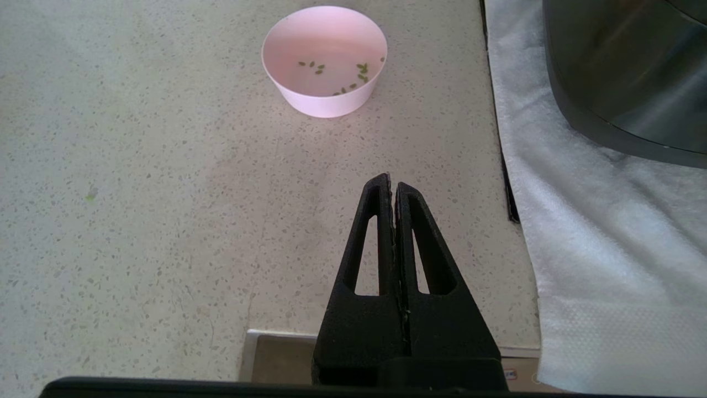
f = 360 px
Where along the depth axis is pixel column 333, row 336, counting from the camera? 76 millimeters or so.
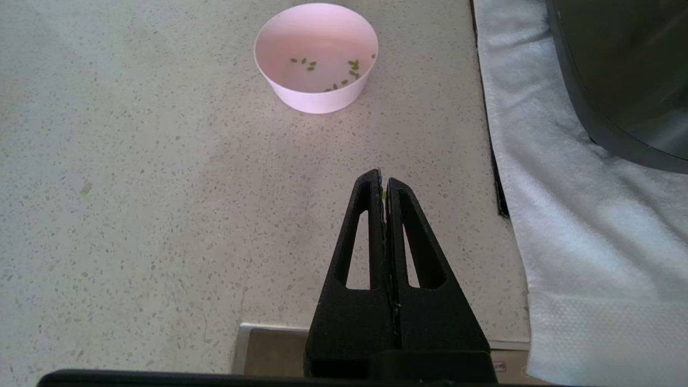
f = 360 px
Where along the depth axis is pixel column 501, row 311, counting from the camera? 283 millimeters or so.
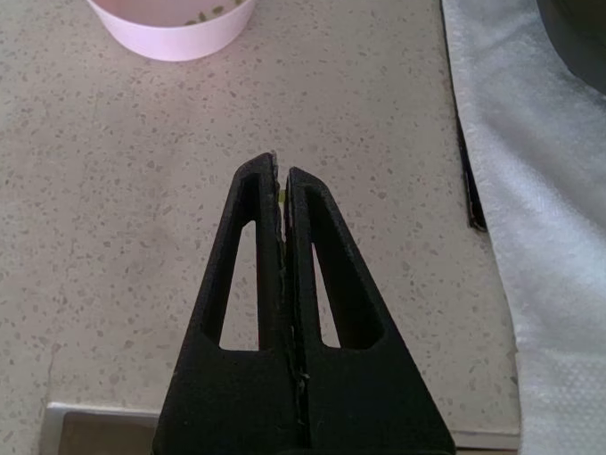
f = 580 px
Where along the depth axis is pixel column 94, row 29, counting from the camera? 355 millimeters or so.
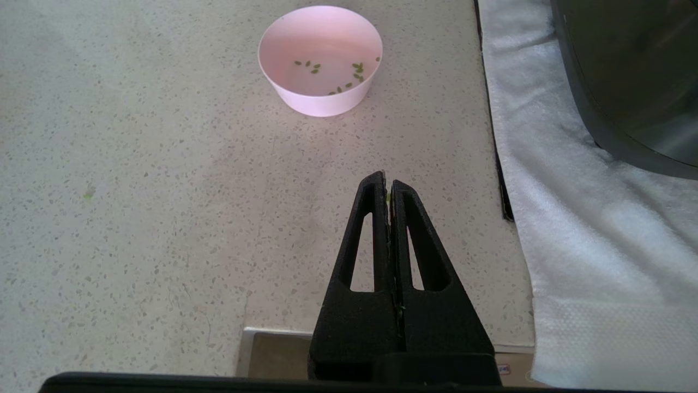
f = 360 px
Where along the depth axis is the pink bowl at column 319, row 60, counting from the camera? 393 millimeters or so.
